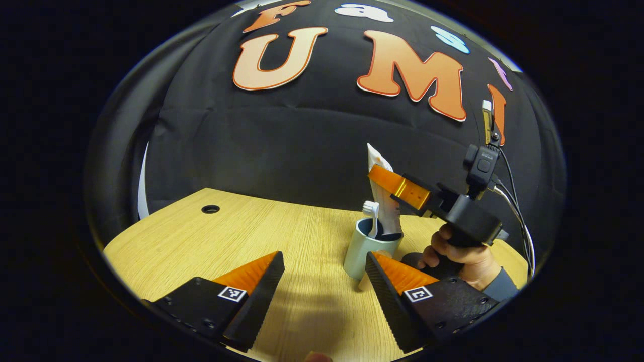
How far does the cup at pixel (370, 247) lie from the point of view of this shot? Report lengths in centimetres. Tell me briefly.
Depth: 22.5cm.
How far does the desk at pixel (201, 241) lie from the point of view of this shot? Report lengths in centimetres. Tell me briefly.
Depth: 27.5cm.
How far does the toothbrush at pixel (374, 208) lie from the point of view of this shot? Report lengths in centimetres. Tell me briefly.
Depth: 20.9cm.
